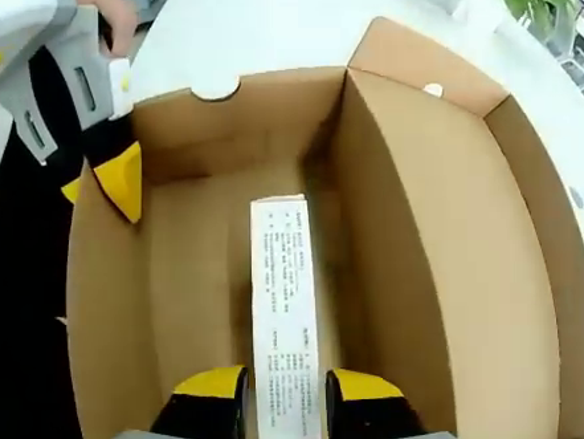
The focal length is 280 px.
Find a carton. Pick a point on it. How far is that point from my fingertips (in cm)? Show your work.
Where the fingertips would meet: at (300, 361), depth: about 12.8 cm
Carton: at (282, 307), depth: about 12.2 cm
Forward = object depth - fingertip depth = 12.2 - 12.8 = -0.6 cm
Right of the fingertips: about -0.9 cm
Down from the fingertips: about -2.9 cm
Total distance = sqrt(forward^2 + right^2 + down^2) = sqrt((-0.6)^2 + (-0.9)^2 + (-2.9)^2) = 3.1 cm
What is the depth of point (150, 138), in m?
0.16
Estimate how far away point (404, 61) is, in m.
0.13
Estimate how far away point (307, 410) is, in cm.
10.7
